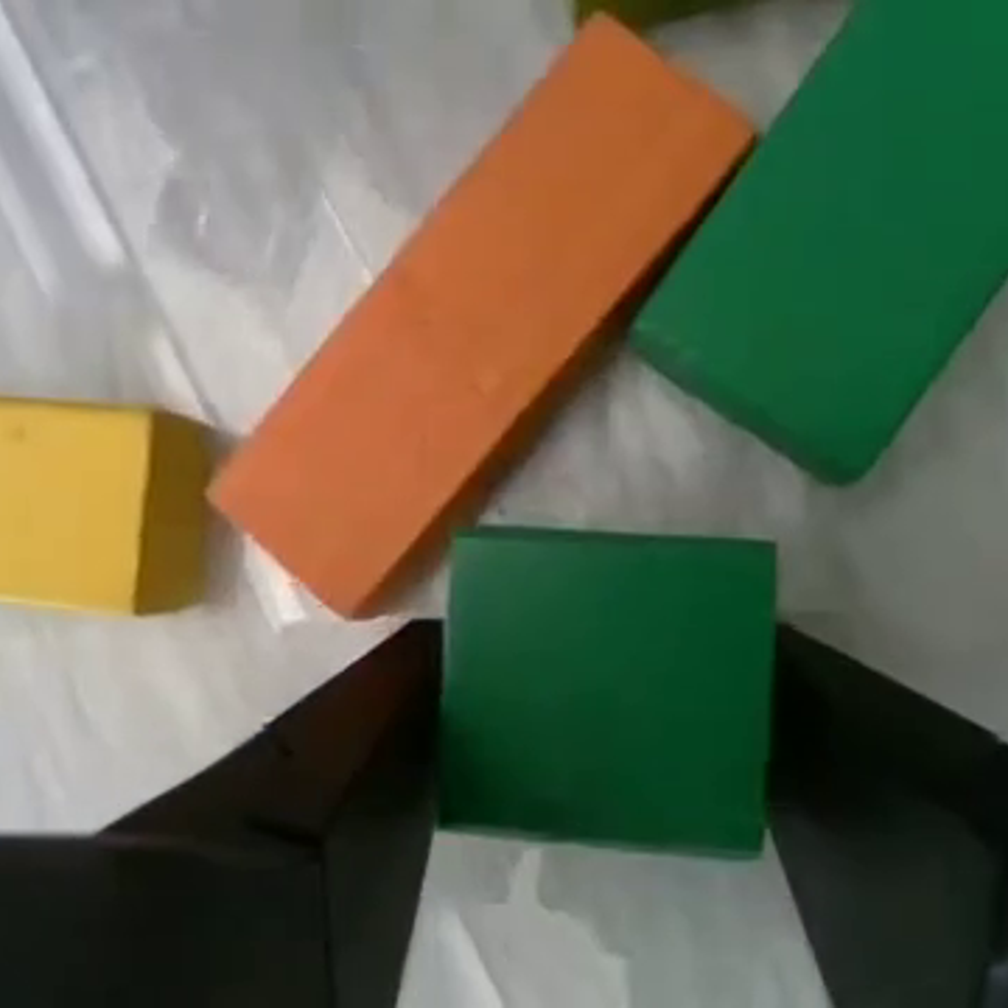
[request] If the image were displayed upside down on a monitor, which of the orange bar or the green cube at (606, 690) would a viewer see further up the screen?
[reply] the green cube
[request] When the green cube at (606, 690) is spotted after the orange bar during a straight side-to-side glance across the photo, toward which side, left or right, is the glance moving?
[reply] right
